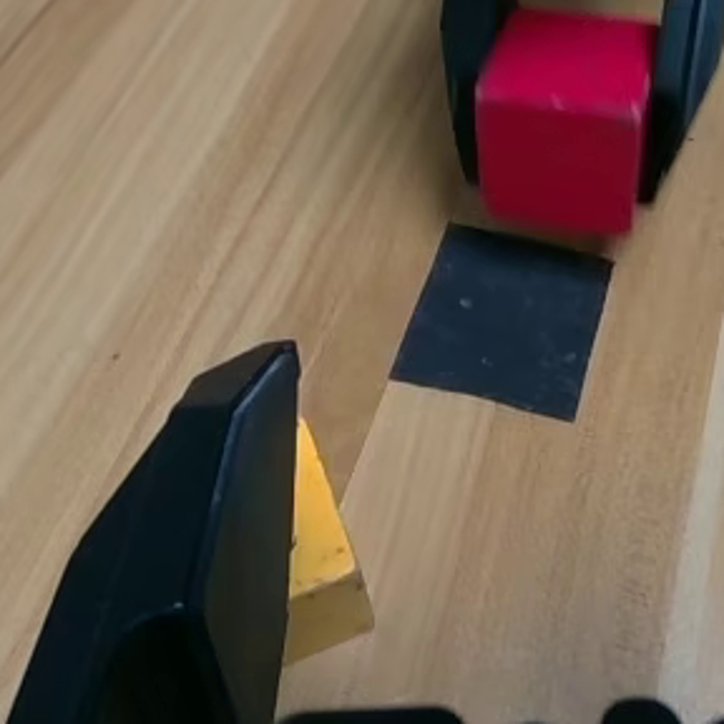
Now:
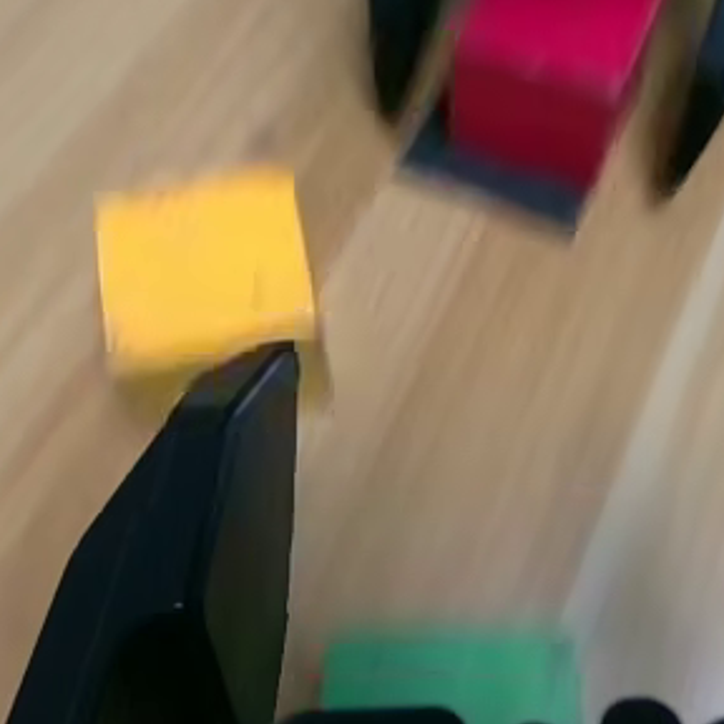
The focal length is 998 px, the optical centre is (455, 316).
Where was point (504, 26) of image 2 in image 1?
moved
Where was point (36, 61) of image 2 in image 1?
[27, 316]
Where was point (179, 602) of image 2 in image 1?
on the gripper
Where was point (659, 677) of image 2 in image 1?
out of view
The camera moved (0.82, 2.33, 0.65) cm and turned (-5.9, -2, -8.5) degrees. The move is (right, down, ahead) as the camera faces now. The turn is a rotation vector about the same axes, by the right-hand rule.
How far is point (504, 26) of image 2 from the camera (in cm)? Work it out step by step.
Match in image 1: it moved, so can't triangulate
Depth: about 22.8 cm
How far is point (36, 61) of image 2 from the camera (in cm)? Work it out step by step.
Match in image 1: (27, 316)
Lens distortion: small
Without the rotation = (27, 316) rotated by (5.9, 2, 8.5) degrees = (76, 153)
Shift in y = 153 - 61 = 92 px
Pixels from centre = 153 - 316 = -163 px
Depth = (focal length * move down - pixels from centre * move ahead) / shift = (998 * 2.33 - (-163) * 0.65) / 92 = (2325.34 - (-105.95)) / 92 = 2431.29 / 92 = 26.4 cm
